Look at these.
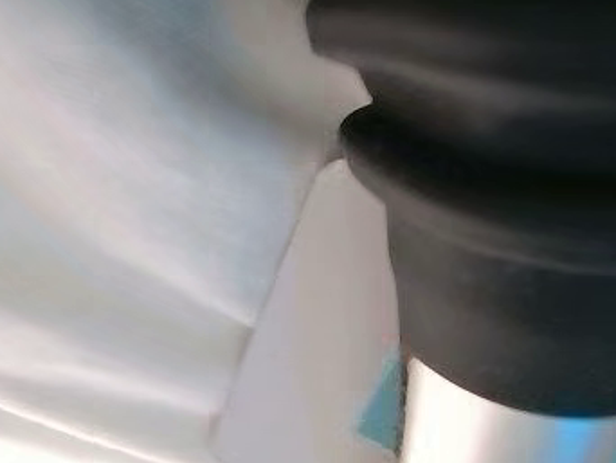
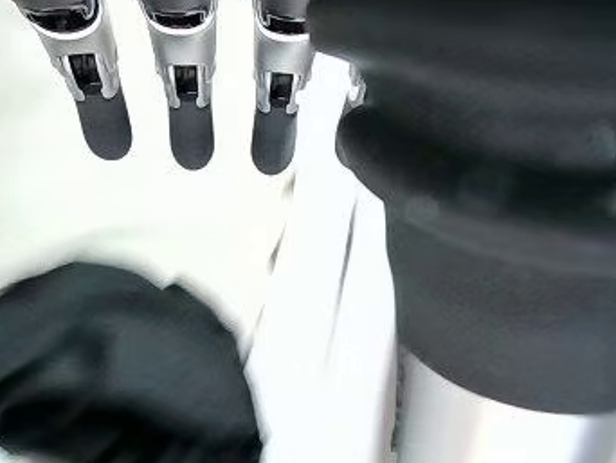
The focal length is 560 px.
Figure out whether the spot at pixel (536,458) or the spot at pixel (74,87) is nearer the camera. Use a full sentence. Between the spot at pixel (74,87) and the spot at pixel (536,458), the one more in the foreground is the spot at pixel (536,458).
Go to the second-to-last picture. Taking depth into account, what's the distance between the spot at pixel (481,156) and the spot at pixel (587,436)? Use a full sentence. Going straight from the spot at pixel (481,156) to the spot at pixel (587,436) covers 1.5 in.
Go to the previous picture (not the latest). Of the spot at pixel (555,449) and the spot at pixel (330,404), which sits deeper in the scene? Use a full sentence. As for the spot at pixel (555,449) and the spot at pixel (330,404), the farther away is the spot at pixel (330,404).
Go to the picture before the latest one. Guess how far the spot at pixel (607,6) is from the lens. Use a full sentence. The spot at pixel (607,6) appears at a camera distance of 1.9 in.
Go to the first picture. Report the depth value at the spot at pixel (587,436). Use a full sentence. From the lens, the spot at pixel (587,436) is about 2.8 in away.
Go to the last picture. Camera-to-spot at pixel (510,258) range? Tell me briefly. The spot at pixel (510,258) sits 2.3 in from the camera.
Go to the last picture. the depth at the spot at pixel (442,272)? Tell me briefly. The spot at pixel (442,272) sits 2.6 in from the camera.
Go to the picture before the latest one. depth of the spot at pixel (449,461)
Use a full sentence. The spot at pixel (449,461) has a depth from the camera of 3.0 in.
